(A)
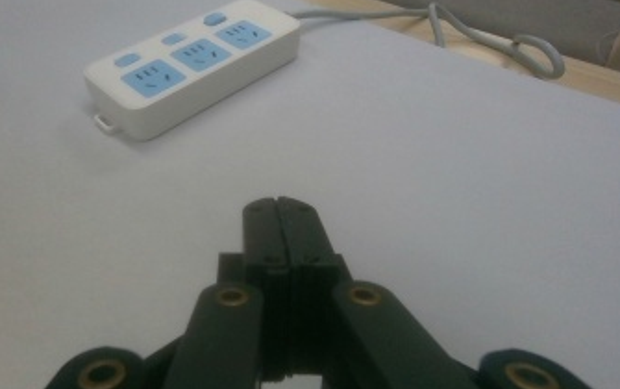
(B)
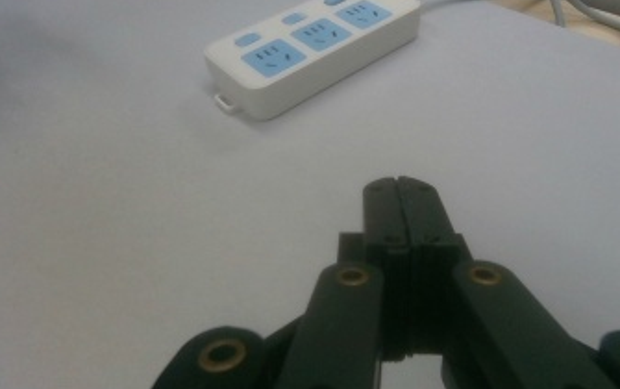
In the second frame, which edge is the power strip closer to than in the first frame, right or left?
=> Right
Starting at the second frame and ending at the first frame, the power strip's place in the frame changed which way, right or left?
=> Left
